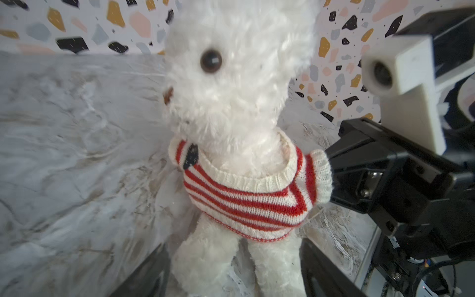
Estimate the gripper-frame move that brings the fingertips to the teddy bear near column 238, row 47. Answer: right by 0.4cm, up by 9.9cm, forward by 7.2cm
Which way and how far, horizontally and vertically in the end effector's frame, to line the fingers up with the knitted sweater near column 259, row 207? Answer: right by 2.5cm, down by 2.2cm
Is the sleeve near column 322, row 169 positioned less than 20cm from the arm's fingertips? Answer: yes
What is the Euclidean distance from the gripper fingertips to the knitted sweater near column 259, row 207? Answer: 6.6cm
